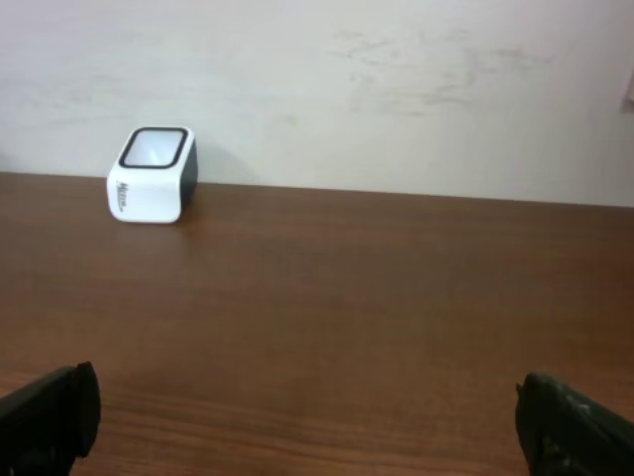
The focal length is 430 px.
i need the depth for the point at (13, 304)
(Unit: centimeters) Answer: 37.8 cm from the camera.
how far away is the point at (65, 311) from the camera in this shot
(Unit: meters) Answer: Approximately 0.372 m.
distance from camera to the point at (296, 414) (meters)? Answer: Estimated at 0.290 m.
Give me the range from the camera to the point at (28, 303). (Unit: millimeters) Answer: 379 mm from the camera.
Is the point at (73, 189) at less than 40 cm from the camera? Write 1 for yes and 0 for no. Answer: 0
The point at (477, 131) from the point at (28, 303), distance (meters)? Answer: Around 0.547 m, point to point.
